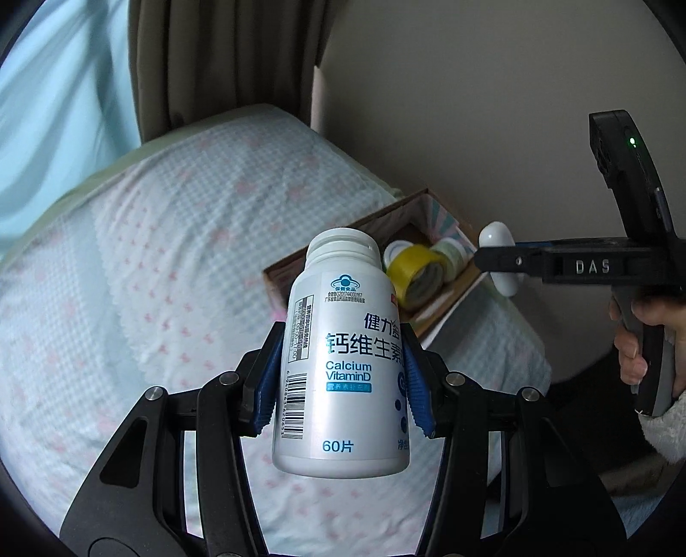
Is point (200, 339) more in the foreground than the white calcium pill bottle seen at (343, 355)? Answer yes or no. no
